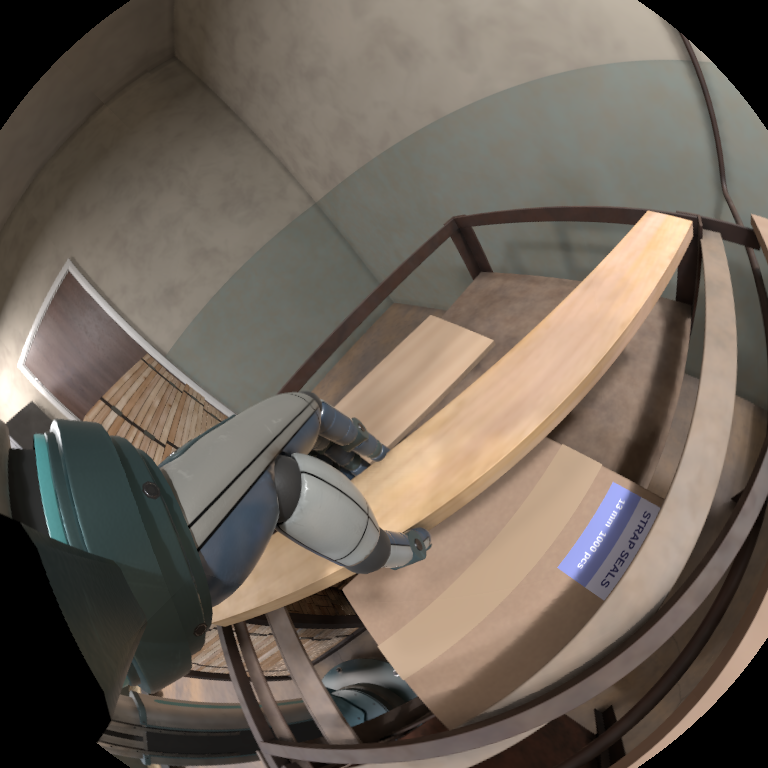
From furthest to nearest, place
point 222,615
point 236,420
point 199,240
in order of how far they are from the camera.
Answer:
point 199,240 → point 222,615 → point 236,420

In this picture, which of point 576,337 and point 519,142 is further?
point 519,142

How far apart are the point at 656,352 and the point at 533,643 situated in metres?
0.391

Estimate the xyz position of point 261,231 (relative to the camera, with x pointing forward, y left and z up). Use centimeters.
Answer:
(148.9, 79.4, 98.9)

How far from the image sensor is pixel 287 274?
5.513ft

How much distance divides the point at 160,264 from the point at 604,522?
2.068 m

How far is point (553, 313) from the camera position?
173 millimetres

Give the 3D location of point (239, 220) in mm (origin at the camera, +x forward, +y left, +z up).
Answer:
(1386, 921, 1042)

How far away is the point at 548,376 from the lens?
147 mm

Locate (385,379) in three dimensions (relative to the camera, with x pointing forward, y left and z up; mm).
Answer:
(561, -3, 9)

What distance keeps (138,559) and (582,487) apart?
28.3 cm

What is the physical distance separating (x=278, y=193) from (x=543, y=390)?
1980 mm

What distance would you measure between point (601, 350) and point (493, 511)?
0.584ft

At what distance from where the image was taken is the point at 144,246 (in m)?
1.102

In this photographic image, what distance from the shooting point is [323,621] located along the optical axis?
585 mm

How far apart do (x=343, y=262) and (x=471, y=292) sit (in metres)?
1.504

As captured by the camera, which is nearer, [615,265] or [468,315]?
[615,265]

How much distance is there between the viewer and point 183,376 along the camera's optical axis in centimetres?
149.5

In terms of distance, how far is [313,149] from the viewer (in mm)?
1090

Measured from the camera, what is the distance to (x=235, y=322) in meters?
1.600

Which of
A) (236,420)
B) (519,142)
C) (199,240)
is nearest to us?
(236,420)

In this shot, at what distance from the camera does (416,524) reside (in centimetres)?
14.0
